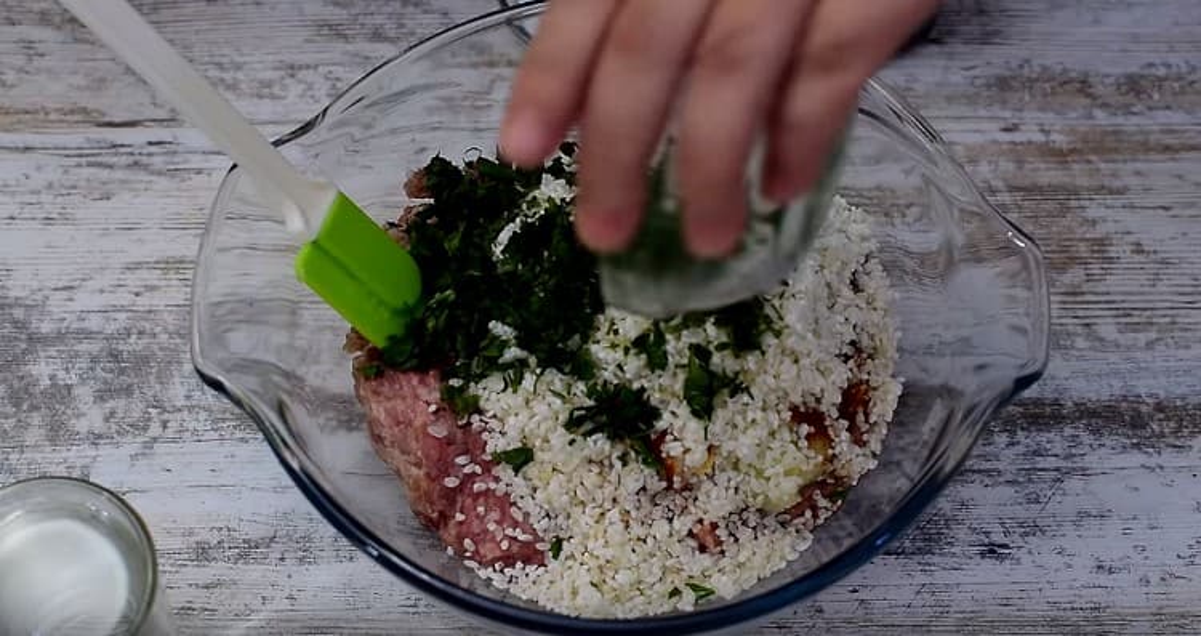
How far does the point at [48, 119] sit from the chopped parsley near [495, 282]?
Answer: Approximately 24.0 cm.
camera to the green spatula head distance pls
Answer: Approximately 53.6 cm.
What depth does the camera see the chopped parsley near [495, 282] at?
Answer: Approximately 54.8 cm.
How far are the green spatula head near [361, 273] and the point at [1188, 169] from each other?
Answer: Approximately 33.4 cm.
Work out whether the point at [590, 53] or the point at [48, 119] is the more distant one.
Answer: The point at [48, 119].
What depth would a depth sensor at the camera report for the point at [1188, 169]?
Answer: Approximately 67.6 cm.
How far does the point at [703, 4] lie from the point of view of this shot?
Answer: Approximately 39.2 cm.
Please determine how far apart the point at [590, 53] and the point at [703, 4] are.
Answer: Approximately 2.8 cm.
